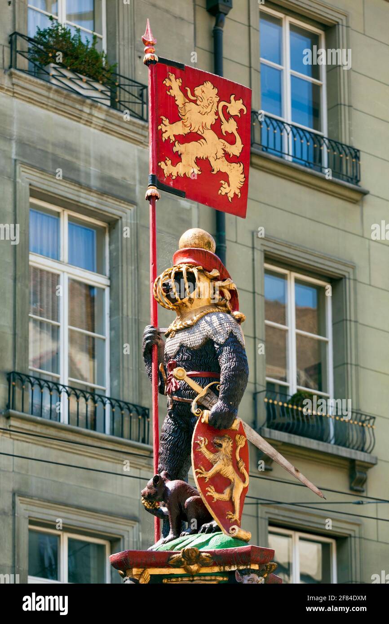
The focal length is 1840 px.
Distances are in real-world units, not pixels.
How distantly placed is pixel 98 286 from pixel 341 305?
13.0 ft

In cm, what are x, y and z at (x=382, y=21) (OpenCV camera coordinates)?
(265, -409, 2584)

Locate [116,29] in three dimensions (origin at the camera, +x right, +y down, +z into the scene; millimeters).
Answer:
(-928, -3360, 21859)

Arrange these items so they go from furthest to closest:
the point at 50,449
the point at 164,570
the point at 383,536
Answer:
1. the point at 383,536
2. the point at 50,449
3. the point at 164,570

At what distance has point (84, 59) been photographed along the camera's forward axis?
834 inches

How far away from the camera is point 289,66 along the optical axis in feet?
79.6

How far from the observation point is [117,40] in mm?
21797

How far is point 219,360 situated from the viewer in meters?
11.5

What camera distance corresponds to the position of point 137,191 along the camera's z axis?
21.3 m

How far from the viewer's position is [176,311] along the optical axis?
11953mm

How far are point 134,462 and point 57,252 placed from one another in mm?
2557

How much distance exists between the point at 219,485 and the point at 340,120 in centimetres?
1380

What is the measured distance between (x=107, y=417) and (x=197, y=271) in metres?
8.64

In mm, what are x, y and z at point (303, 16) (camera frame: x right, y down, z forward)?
(1460, -3964, 24609)

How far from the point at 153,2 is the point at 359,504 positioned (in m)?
6.67

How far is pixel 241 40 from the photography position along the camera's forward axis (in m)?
23.4

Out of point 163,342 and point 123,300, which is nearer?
point 163,342

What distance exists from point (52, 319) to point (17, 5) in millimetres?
3581

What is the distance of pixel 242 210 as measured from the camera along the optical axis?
13188mm

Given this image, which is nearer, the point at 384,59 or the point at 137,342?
the point at 137,342

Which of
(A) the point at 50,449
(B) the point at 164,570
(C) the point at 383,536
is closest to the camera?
(B) the point at 164,570
